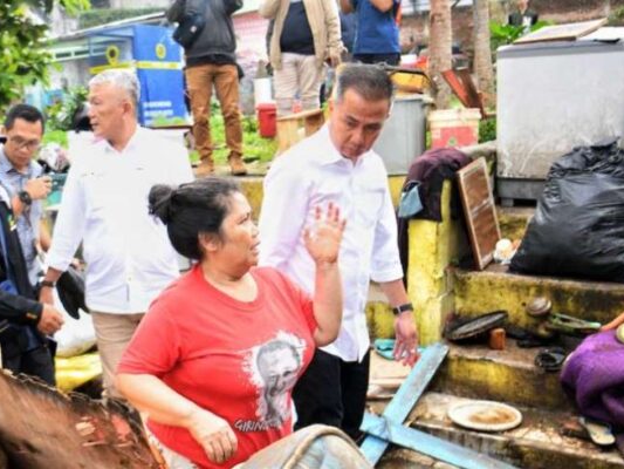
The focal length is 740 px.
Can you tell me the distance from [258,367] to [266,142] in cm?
760

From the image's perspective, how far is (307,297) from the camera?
230 centimetres

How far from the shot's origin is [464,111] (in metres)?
5.78

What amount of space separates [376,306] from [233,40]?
9.57 ft

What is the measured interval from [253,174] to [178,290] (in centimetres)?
462

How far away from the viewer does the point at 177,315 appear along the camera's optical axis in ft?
6.48

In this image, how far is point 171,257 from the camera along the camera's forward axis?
3.62m

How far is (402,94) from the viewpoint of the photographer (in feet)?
18.8

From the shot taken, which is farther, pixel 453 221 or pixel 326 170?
pixel 453 221

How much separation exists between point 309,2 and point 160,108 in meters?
4.73

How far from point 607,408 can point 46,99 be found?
59.1ft

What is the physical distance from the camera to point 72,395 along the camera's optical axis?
3.57 ft

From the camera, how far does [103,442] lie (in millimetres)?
1066

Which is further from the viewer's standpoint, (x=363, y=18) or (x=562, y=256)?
(x=363, y=18)

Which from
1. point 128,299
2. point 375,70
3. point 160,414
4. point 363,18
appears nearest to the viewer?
point 160,414

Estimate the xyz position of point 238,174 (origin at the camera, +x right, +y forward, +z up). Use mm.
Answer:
(-658, 6574, 538)

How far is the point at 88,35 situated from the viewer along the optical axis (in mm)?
16714

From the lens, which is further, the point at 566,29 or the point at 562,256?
the point at 566,29

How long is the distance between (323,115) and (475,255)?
5.99 ft

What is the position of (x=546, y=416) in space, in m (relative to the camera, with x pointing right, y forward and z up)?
(1.35, 4.27, -1.05)

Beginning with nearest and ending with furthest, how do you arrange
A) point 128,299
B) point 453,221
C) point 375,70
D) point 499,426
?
point 375,70
point 128,299
point 499,426
point 453,221

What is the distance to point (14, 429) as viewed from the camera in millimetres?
1252

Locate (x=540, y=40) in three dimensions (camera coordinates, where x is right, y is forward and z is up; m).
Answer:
(1.60, 5.18, 1.36)
